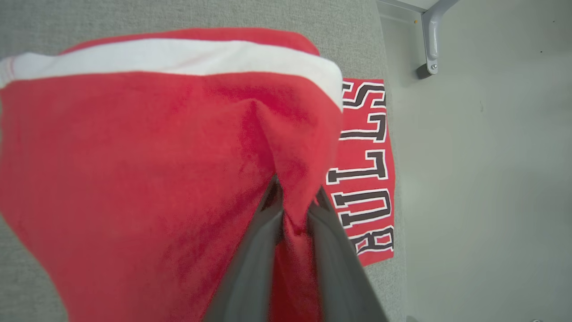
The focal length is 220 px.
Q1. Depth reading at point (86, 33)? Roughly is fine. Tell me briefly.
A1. Close to 14 centimetres.

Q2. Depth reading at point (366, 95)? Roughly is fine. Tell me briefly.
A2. Close to 19 centimetres.

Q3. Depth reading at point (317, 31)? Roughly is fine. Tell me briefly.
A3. Close to 20 centimetres.

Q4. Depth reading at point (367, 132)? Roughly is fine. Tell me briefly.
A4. Close to 19 centimetres.

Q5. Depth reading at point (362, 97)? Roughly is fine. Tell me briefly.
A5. Close to 19 centimetres.

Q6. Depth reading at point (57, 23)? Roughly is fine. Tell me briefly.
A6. Close to 13 centimetres.

